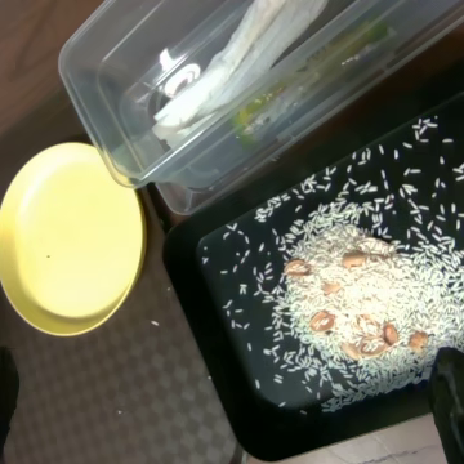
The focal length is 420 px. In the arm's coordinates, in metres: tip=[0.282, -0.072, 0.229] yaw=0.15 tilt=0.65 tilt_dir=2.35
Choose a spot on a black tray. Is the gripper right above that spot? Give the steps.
Black tray: pixel (277, 433)
Where the gripper would land: (349, 302)
Error right in the image: about -0.053 m
Error up in the image: about -0.102 m
Image right, in the arm's axes = (cos(yaw), sin(yaw)) = (cos(0.15), sin(0.15)) = (0.989, 0.149)
Image up, in the arm's axes = (-sin(yaw), cos(yaw)) = (-0.149, 0.989)
Move = error right * image right + error up * image up = -0.053 * (0.989, 0.149) + (-0.102) * (-0.149, 0.989) = (-0.037, -0.109) m
Goal = tip + move = (0.282, -0.072) + (-0.037, -0.109) = (0.245, -0.181) m
Distance to move = sqrt((-0.037)^2 + (-0.109)^2) = 0.115 m
Lined up (within 0.02 m)? 0.115 >= 0.02, so no
